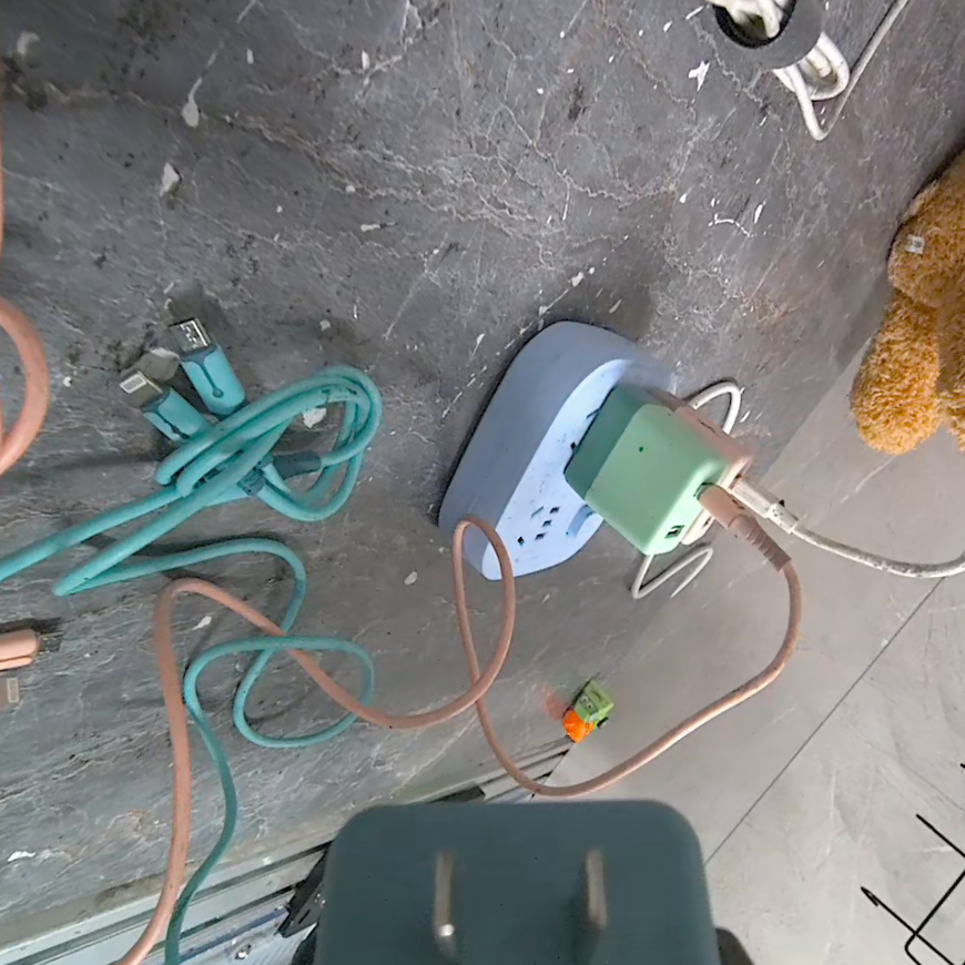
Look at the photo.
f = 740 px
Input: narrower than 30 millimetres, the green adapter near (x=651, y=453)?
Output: No.
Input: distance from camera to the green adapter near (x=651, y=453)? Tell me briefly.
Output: It's 261 millimetres away.
